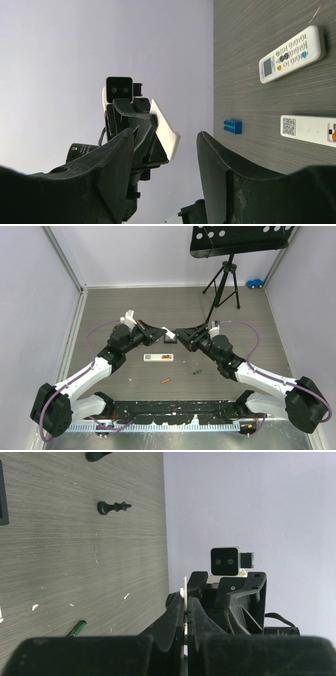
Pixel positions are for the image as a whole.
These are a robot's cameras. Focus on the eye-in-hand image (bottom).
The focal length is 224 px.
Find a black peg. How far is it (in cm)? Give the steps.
Pixel: (113, 506)
Edge pixels: (97, 508), (128, 508)
Span in pixels = 128 - 97 = 31 px
Real span ~ 5.9 cm
Distance = focal length * real span / span in pixels = 224 * 5.9 / 31 = 42.6 cm
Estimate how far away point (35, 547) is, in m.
0.297
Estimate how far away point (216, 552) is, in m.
0.330
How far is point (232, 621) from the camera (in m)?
0.186
